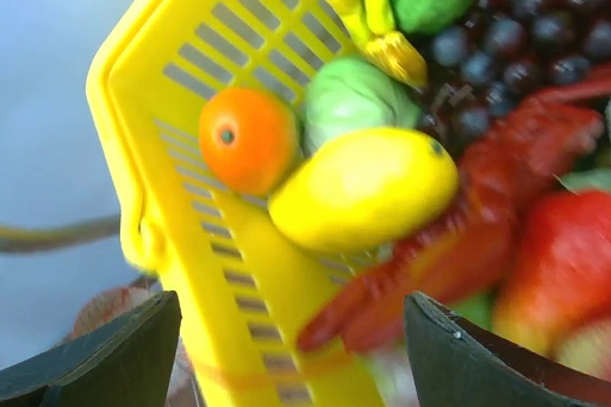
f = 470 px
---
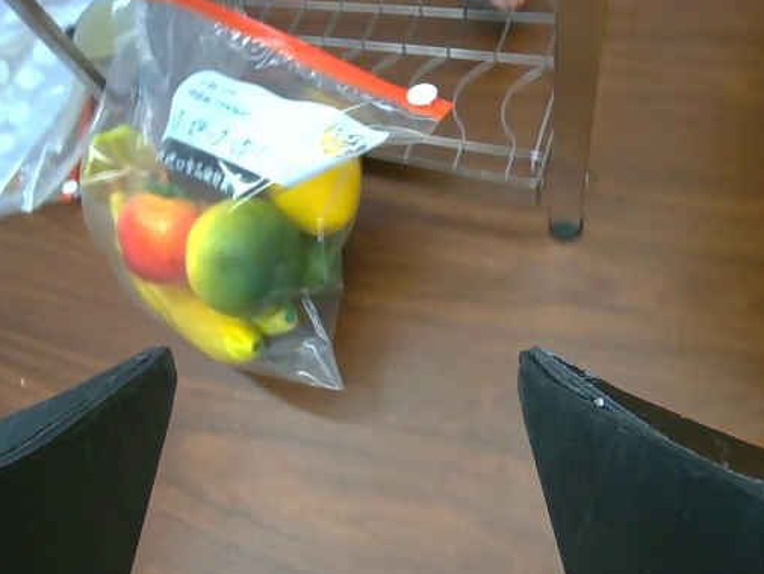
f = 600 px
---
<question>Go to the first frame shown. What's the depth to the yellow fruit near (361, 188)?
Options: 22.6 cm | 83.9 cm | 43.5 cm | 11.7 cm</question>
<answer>22.6 cm</answer>
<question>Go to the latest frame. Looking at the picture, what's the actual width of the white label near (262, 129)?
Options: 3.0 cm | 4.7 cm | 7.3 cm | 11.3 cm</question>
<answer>4.7 cm</answer>
